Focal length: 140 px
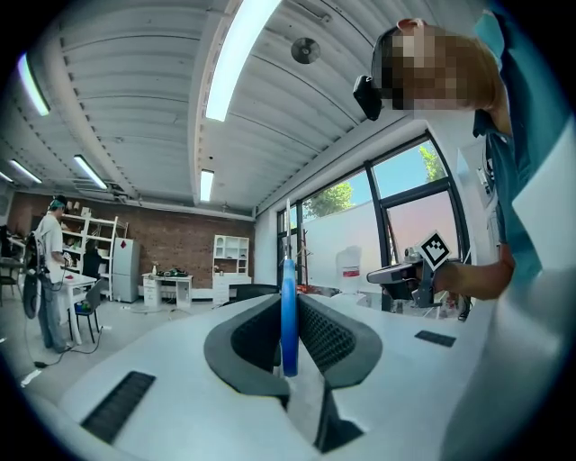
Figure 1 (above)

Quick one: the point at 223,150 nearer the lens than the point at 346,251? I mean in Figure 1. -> no
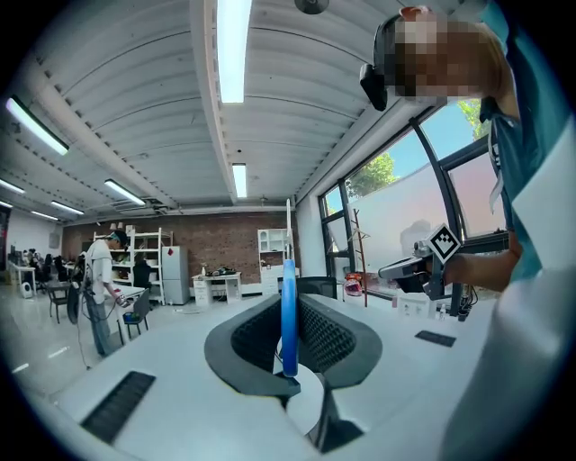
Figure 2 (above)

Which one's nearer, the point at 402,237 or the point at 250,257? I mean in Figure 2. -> point at 402,237
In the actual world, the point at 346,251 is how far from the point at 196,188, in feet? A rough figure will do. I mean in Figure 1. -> 12
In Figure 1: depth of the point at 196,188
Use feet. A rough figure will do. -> 10
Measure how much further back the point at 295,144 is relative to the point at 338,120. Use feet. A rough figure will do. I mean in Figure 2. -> 2
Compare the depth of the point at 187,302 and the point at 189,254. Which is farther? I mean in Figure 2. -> point at 189,254
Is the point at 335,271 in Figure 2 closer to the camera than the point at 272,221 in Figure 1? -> yes
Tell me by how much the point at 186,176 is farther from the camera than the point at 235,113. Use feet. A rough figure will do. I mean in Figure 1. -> 4
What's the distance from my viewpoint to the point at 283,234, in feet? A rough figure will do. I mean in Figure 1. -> 14
